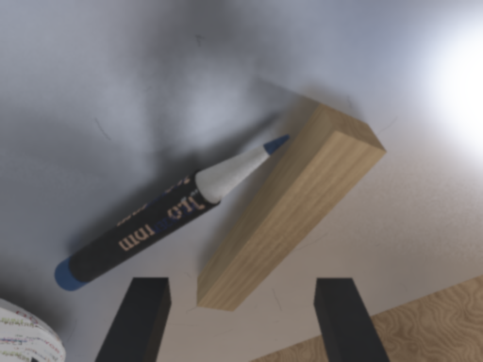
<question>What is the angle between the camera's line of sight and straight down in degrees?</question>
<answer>43°</answer>
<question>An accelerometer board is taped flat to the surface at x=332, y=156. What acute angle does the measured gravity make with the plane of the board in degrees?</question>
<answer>90°</answer>
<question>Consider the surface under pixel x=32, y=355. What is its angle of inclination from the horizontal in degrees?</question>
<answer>26°</answer>
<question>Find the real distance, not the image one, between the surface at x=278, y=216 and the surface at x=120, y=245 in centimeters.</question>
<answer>7 cm</answer>
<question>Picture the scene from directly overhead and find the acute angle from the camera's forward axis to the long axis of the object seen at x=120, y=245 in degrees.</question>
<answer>57°</answer>
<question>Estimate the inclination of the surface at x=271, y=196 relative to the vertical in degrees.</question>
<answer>0°</answer>
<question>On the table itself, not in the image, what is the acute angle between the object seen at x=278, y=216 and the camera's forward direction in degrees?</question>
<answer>31°</answer>
